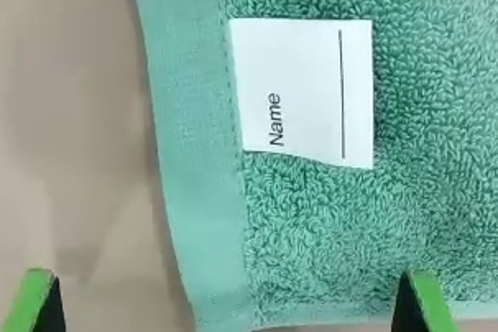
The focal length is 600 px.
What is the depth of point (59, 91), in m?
0.134
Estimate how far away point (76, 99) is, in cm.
13.4
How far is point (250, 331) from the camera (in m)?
0.155
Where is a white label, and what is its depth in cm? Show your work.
Location: (301, 91)
Endpoints: (237, 93), (372, 93)
Apparent size = 372 - 237 = 135 px
Physical size ~ 3.0 cm
Distance = focal length * physical size / apparent size = 600 * 3.0 / 135 = 13.3 cm
